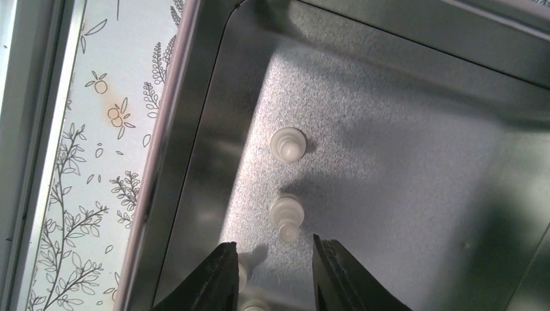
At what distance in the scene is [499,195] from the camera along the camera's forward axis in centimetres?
13.7

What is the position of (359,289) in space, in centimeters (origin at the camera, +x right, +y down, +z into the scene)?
(1.8, 2.9, 6.1)

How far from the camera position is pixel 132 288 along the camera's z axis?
140mm

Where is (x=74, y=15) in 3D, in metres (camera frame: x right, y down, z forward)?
(-0.088, -0.062, 0.120)

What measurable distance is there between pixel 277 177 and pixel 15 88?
0.398 ft

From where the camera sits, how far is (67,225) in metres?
0.137

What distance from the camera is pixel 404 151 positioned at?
13.1 cm

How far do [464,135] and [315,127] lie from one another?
71mm

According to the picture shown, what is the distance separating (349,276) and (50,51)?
153mm

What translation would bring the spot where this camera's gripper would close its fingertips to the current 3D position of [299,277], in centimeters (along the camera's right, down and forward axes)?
(1.0, 2.8, 4.8)

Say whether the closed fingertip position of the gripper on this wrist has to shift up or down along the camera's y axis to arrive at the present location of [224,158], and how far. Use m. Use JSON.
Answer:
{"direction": "up", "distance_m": 0.034}

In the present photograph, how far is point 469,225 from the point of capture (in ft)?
0.457

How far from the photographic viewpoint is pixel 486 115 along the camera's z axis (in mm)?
129

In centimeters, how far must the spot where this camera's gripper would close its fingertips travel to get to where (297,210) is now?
3.4

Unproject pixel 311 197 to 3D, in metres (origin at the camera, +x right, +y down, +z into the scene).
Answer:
(0.017, 0.019, 0.134)

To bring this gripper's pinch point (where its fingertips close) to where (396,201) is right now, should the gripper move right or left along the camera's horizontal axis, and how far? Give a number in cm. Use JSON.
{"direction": "right", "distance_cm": 5.7}

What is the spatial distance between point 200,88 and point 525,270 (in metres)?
0.190

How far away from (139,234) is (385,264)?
0.125 meters

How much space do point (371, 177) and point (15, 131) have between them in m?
0.165

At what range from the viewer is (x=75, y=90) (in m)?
0.125

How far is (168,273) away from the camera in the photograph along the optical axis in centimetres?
14.0

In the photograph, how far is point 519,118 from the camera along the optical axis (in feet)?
0.425
